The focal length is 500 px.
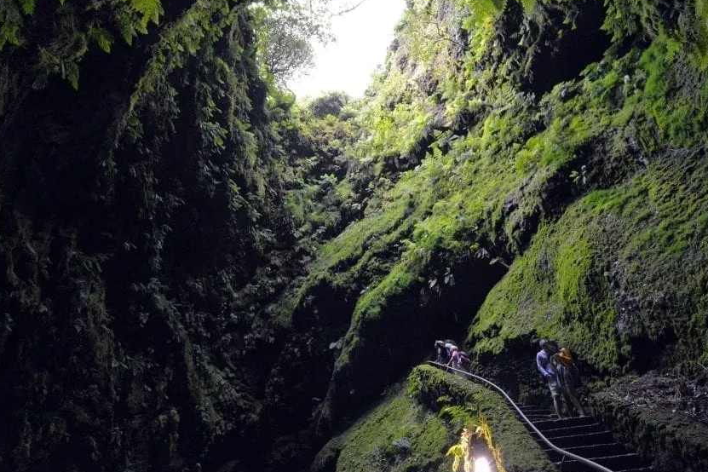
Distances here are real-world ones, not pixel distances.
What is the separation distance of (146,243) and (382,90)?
421 inches

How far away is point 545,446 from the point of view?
5388mm

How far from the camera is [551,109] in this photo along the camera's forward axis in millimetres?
9849

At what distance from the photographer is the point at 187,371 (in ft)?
33.0

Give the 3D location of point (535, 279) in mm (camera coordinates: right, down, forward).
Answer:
(2851, 673, 7942)

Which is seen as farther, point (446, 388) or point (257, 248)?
point (257, 248)

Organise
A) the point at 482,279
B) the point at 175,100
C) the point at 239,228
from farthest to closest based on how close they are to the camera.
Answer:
the point at 239,228 → the point at 175,100 → the point at 482,279

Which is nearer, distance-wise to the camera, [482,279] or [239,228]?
[482,279]

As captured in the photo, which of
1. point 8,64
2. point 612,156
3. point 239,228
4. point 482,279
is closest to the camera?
point 8,64

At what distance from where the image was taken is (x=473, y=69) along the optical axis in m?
13.1

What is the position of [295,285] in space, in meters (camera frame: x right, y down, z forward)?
(-1.51, 1.27, 12.85)

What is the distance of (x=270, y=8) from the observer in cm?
1118

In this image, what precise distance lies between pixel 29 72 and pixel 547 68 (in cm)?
941

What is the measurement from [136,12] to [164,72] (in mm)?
3021

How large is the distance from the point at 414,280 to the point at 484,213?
1854mm

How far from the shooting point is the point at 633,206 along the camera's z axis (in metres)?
6.83

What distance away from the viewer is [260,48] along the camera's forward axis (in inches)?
538

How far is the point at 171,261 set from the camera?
36.5 feet

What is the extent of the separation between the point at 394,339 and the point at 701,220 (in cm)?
542

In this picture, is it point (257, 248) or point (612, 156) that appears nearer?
point (612, 156)

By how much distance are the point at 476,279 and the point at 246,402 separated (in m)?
5.54

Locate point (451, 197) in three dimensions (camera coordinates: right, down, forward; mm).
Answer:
(2145, -861, 11089)

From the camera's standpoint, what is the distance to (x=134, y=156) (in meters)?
9.88
